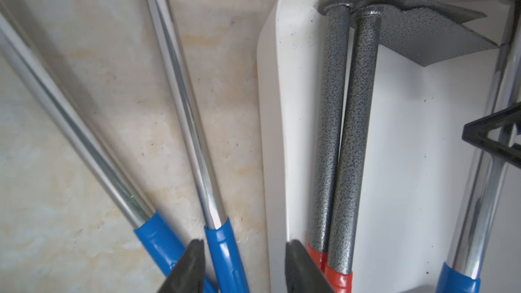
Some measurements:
What's your best estimate of how long the speckled rough-coated shaft located at [349, 174] is?
Answer: 0.231 metres
What distance separates the speckled rough-coated shaft located at [349, 174] from the camera?
Answer: 0.201 metres
